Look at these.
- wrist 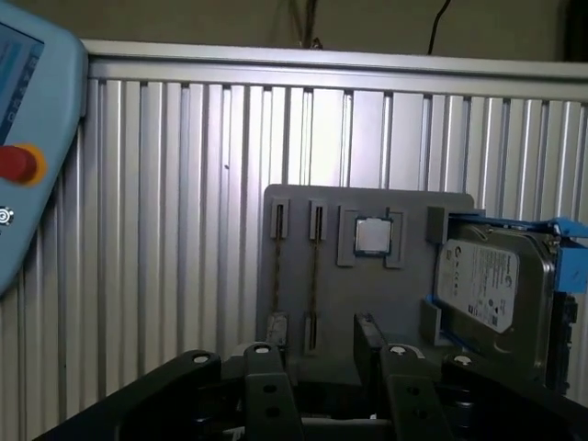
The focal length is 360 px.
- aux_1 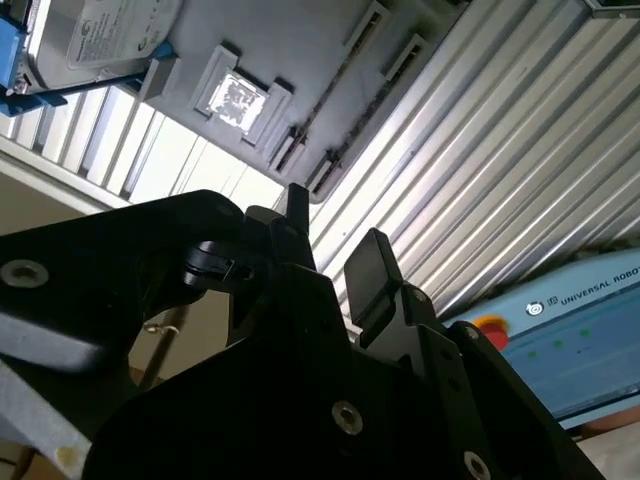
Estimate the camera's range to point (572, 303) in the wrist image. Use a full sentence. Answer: Along the camera's viewing axis, point (572, 303) in the wrist image is 8.4 inches out.
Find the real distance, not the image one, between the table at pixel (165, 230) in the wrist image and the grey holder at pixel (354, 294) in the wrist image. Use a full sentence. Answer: The table at pixel (165, 230) in the wrist image and the grey holder at pixel (354, 294) in the wrist image are 7.7 inches apart.
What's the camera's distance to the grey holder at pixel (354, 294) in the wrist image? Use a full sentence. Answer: From the lens, the grey holder at pixel (354, 294) in the wrist image is about 14.1 inches away.
